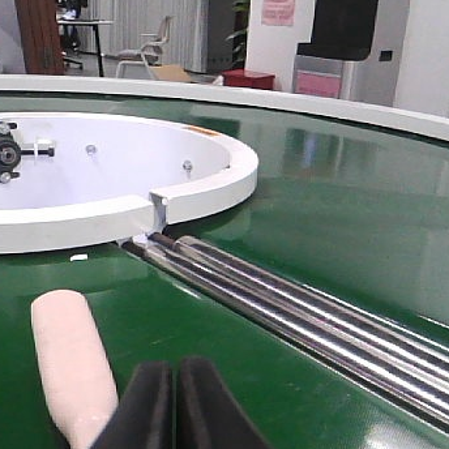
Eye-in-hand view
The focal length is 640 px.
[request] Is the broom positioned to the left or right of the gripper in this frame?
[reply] Left.
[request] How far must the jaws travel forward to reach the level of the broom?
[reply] Approx. 208 mm.
